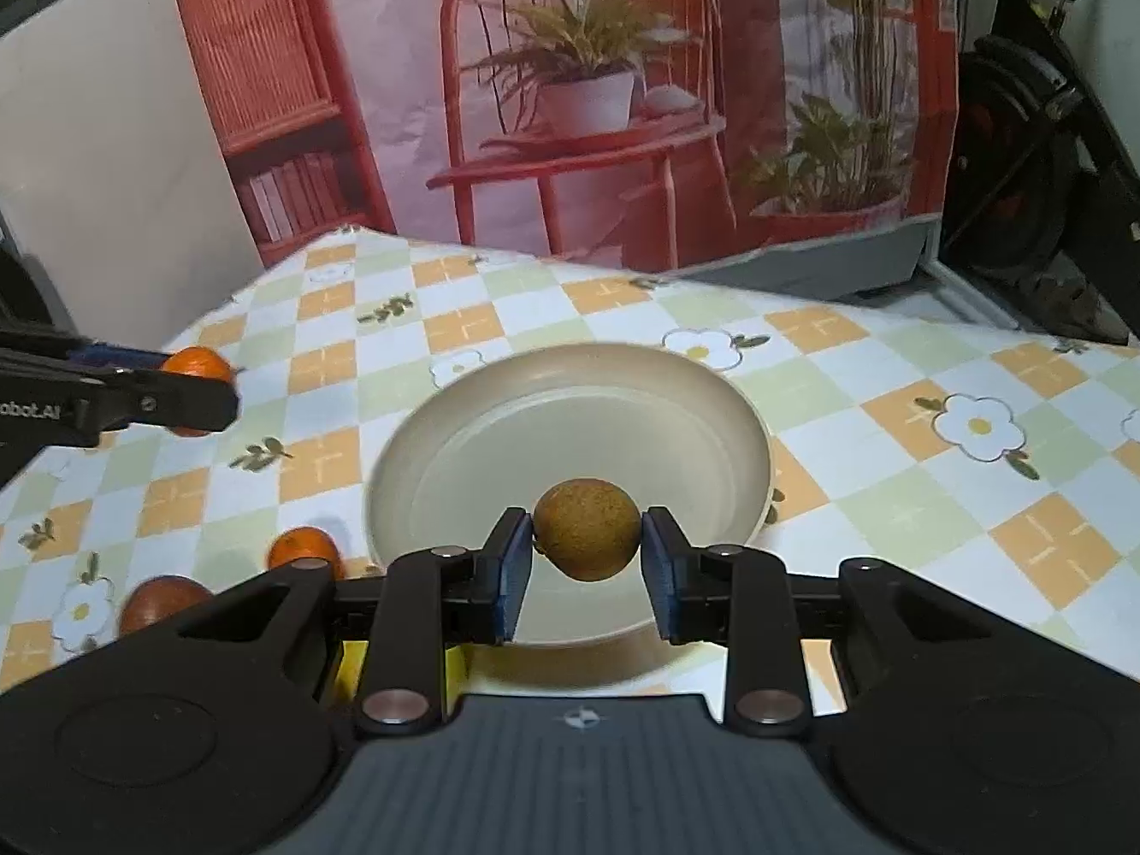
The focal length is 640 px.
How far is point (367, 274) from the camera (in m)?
0.571
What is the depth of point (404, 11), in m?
0.729
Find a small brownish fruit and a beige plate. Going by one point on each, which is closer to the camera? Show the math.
Small brownish fruit: at (587, 525), depth ≈ 13.8 cm
Beige plate: at (635, 416), depth ≈ 35.0 cm
Comparison: 13.8 < 35.0
Answer: small brownish fruit
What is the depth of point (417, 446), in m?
0.339
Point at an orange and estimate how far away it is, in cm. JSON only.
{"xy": [317, 544], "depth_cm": 27.6}
